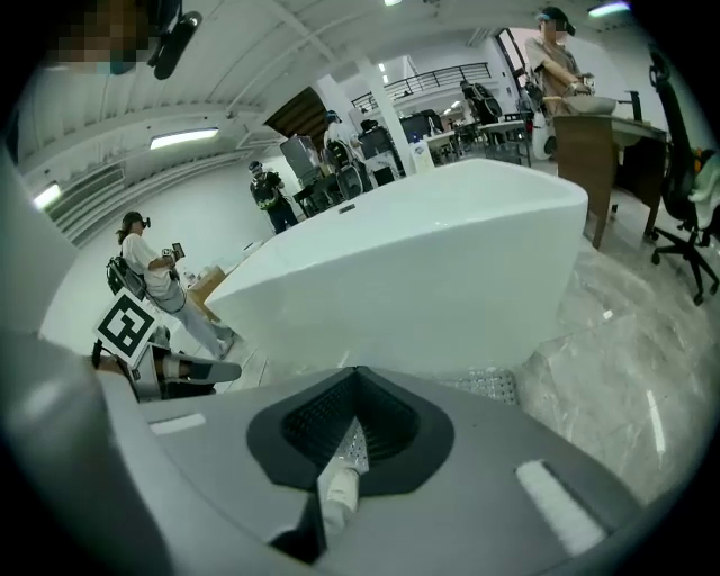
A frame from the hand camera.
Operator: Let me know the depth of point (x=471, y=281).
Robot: 29.4 cm
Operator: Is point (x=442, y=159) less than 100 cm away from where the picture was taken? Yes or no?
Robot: no
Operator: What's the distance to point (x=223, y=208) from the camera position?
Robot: 301.8 cm
